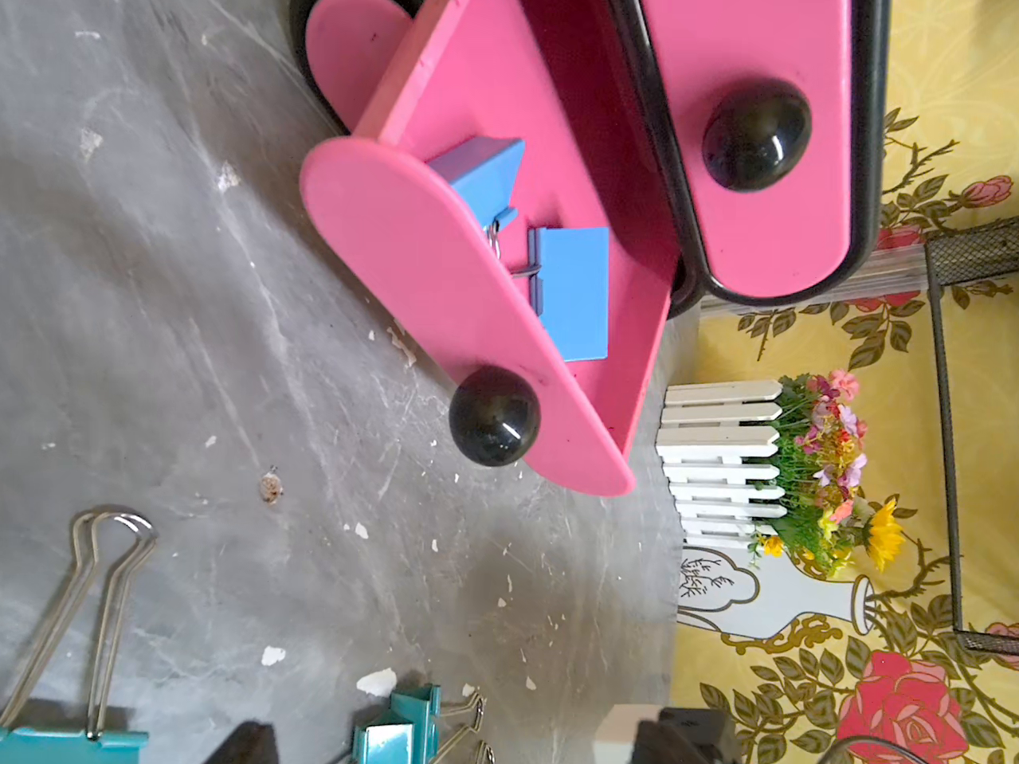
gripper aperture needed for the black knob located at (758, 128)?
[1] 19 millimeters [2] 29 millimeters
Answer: 2
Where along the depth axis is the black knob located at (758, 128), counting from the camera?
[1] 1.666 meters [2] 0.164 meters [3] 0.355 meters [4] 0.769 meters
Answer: 2
